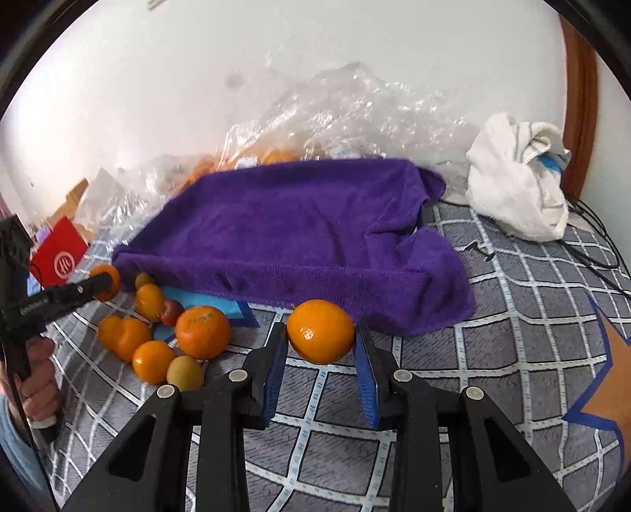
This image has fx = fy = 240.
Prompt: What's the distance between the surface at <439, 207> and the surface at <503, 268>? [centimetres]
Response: In the real scene, the surface at <439, 207> and the surface at <503, 268> are separated by 10.5cm, point to point.

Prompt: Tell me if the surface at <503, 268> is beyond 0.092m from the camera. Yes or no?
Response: Yes

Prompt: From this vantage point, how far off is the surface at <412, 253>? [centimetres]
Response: The depth of the surface at <412, 253> is 16.2cm.

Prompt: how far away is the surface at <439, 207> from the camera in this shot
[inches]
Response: Measured from the camera, the surface at <439, 207> is 9.4in away.

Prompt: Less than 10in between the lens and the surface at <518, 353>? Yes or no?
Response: Yes

